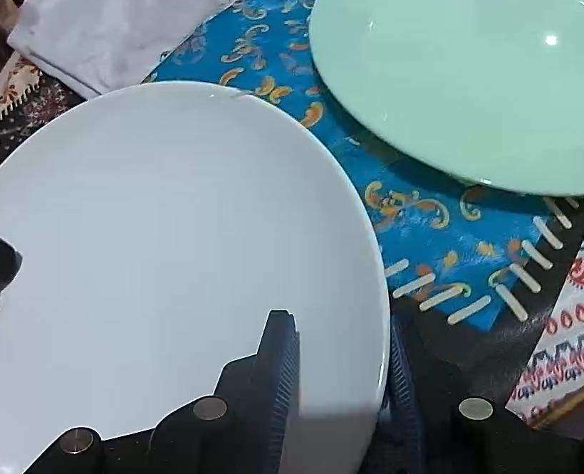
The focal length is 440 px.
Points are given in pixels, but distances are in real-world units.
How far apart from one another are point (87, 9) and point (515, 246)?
630mm

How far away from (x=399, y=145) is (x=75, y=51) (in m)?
0.545

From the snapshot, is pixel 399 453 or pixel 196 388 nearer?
pixel 399 453

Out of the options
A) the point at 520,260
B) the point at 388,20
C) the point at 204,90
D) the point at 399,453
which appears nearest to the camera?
the point at 399,453

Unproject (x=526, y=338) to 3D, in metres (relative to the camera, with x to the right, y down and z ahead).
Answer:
(0.067, 0.030, 0.112)

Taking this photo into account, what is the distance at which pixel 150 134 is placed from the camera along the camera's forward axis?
0.533ft

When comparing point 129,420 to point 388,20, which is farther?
point 388,20

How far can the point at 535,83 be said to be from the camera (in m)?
0.156

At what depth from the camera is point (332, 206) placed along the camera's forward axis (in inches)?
5.12

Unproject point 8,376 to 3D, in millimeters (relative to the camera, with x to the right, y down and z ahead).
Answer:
(-121, 59, 151)

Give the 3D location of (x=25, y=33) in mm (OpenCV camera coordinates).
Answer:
(-414, -299, 527)

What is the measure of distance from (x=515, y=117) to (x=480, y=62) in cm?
3.4

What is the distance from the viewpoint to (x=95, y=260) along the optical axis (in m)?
0.165

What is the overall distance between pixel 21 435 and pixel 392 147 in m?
0.188

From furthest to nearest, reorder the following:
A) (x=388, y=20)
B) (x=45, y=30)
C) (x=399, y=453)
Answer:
(x=45, y=30)
(x=388, y=20)
(x=399, y=453)

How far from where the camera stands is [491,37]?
6.79 inches

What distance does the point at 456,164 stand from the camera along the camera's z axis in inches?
5.38

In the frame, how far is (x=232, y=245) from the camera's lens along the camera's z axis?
14.6 centimetres

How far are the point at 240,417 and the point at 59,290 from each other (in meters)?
0.121

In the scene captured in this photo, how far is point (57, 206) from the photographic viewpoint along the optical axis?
0.562 feet

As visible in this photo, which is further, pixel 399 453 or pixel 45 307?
pixel 45 307

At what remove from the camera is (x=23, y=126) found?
518 millimetres

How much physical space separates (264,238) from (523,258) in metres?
0.084
